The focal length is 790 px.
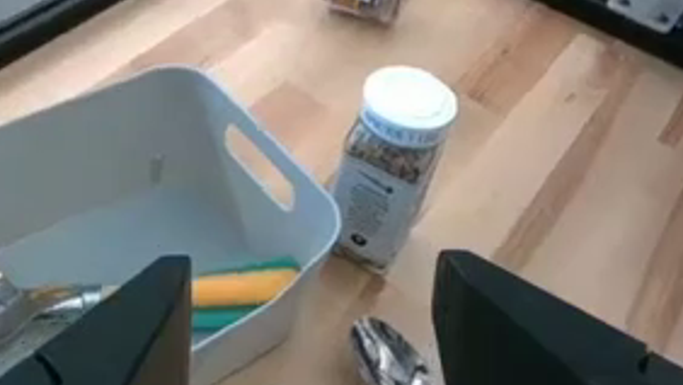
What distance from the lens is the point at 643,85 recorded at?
602 millimetres

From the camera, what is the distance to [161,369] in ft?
0.269

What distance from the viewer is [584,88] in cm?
58.7

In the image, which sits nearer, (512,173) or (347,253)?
(347,253)

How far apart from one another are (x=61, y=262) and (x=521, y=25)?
403 mm

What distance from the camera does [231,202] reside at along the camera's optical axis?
42.3 centimetres

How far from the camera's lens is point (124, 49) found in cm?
52.4

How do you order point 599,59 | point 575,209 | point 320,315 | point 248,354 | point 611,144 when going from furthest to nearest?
point 599,59 → point 611,144 → point 575,209 → point 320,315 → point 248,354

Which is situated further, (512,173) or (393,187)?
(512,173)

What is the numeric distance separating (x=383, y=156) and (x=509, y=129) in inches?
7.46

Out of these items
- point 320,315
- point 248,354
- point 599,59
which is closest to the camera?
point 248,354

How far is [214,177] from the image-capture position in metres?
0.425

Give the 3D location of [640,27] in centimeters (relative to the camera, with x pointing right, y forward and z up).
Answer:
(22.5, 62.3, 12.6)

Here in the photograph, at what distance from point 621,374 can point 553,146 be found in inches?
18.81

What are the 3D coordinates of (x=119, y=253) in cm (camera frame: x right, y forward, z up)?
(-11.8, 40.7, -3.2)

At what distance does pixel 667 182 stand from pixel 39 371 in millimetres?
519

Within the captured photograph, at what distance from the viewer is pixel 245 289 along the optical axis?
1.218ft

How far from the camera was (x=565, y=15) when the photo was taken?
648mm

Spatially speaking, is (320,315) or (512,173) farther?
(512,173)

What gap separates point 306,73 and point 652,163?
23.6 centimetres

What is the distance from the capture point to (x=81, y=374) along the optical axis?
0.069 meters

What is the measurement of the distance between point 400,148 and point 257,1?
0.266 metres

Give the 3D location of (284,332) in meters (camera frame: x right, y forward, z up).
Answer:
(-0.029, 0.384, -0.068)
